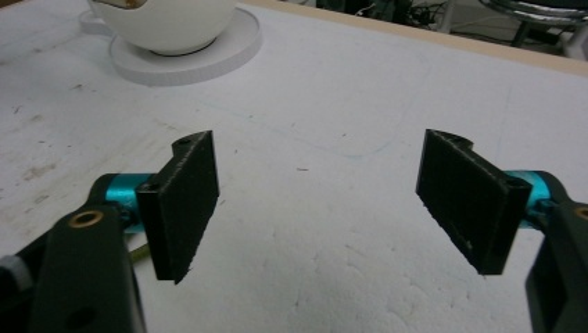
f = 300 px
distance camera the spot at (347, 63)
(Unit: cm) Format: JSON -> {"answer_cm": 31}
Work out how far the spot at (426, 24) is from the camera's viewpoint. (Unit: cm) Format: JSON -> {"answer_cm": 169}
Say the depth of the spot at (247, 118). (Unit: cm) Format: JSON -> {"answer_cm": 25}
